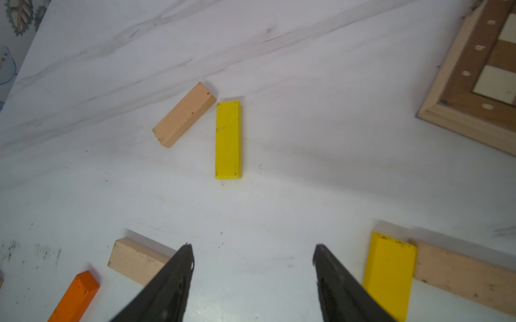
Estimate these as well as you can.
Operator question: how far should I jog the arm left/right and up/down to center on the beige top bar at column 463, row 276? Measure in cm. Use a full sentence.
Lining up the fingers on the beige top bar at column 463, row 276 means moving them 16.6 cm to the right and 5.7 cm down.
What's the approach-axis offset to the beige top bar at column 463, row 276 from the fingertips? Measure in cm. Use a full sentence.
The gripper's remaining advance to be level with the beige top bar at column 463, row 276 is 2.6 cm.
